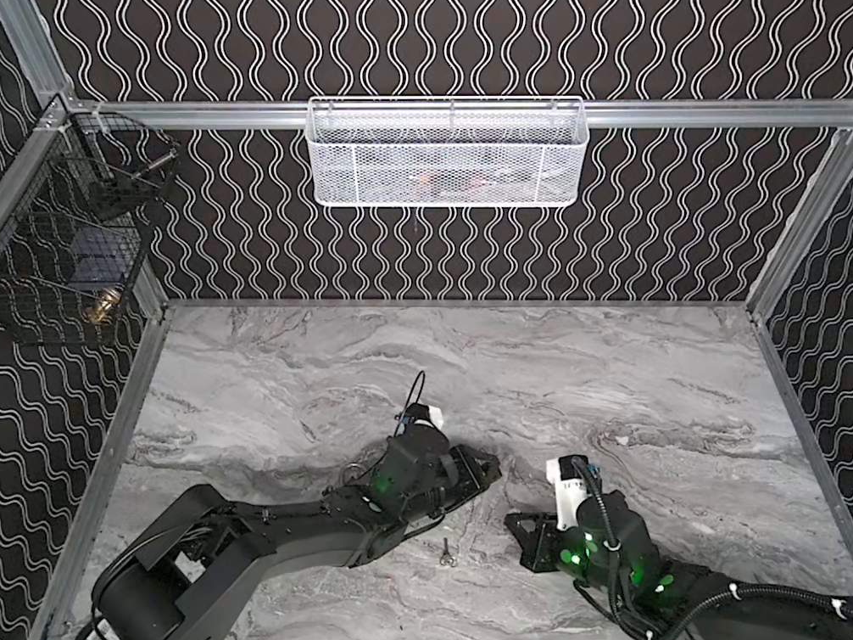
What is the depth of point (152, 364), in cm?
115.2
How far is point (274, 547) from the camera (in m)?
0.51
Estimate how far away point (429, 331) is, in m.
1.19
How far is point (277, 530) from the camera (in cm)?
53.0
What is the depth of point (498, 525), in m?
0.94
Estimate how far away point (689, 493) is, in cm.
98.2
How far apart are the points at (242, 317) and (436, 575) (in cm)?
62.3
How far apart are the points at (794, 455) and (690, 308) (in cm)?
34.9
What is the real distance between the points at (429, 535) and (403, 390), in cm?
27.3
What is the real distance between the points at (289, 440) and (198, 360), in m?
0.26
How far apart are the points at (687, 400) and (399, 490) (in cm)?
62.3
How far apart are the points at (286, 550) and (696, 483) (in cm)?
71.2
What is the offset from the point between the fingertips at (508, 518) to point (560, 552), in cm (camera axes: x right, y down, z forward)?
4.8, 1.6, -10.7
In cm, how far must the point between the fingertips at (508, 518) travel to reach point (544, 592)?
12.2
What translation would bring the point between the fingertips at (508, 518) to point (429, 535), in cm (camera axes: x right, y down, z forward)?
-10.7, 4.1, 6.7
